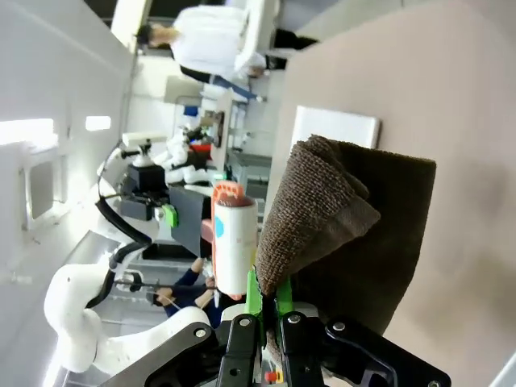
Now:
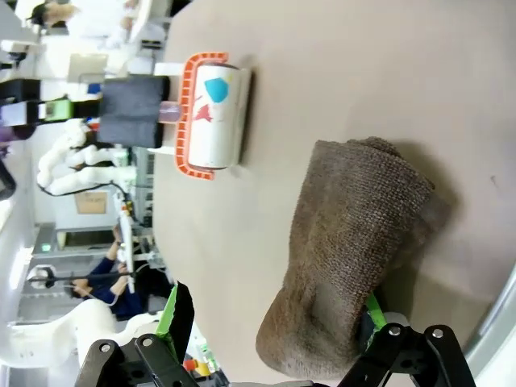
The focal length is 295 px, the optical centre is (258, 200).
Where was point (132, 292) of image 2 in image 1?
[216, 306]
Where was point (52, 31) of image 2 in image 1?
[150, 52]
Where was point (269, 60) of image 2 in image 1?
[393, 113]
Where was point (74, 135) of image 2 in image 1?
[176, 153]
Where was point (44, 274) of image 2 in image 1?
[131, 278]
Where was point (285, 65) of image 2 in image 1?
[408, 119]
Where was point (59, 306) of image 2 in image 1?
[136, 311]
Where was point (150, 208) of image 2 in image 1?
hidden
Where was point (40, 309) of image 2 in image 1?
[115, 311]
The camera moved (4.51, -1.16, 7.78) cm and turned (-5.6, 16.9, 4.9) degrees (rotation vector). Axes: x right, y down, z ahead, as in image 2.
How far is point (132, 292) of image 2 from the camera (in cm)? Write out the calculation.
Match in image 1: (216, 306)
Lens distortion: too large to triangulate
Estimated depth ≈ 222.5 cm
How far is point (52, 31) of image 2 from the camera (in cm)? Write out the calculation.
Match in image 1: (150, 52)
Lens distortion: too large to triangulate
Estimated depth ≈ 400.0 cm
